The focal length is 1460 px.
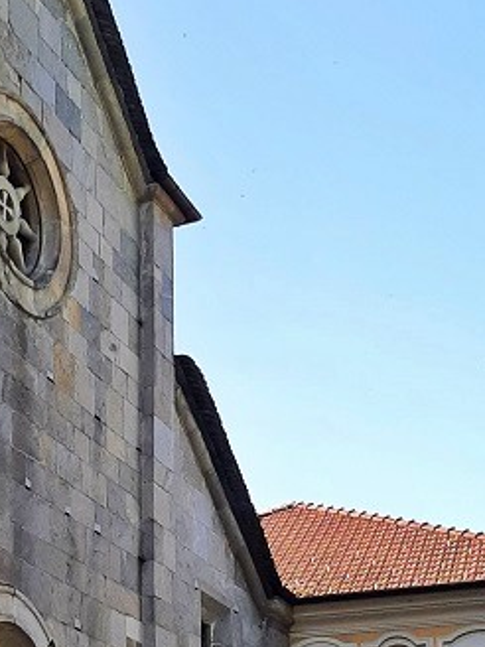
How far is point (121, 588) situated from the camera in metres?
14.2

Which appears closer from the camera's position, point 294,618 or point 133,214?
point 133,214

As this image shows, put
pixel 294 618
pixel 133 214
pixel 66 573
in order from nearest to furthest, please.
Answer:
pixel 66 573
pixel 133 214
pixel 294 618

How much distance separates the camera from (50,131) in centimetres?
1448

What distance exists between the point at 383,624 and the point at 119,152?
757 centimetres

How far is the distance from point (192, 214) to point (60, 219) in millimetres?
3119

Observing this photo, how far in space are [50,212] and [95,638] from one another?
4149 millimetres

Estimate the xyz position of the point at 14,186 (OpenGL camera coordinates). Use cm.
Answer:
(-216, 130, -1394)

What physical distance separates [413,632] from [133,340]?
21.4 feet

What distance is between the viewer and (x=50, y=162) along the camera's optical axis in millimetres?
14292

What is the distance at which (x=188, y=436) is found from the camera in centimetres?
1689

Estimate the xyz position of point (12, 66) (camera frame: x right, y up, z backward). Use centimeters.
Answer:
(-217, 241, -1394)

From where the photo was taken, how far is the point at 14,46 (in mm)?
14031

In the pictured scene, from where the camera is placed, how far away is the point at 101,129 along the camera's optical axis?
52.3 feet

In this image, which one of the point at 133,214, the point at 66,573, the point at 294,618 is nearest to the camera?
the point at 66,573

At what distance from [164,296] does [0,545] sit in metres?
5.17

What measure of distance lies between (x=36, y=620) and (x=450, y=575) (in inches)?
353

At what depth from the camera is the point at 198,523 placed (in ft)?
55.8

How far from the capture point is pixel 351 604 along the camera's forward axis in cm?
1966

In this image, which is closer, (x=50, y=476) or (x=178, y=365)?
(x=50, y=476)

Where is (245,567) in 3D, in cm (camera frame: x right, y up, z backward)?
(5, -312, -1856)

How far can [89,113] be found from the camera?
15671 mm
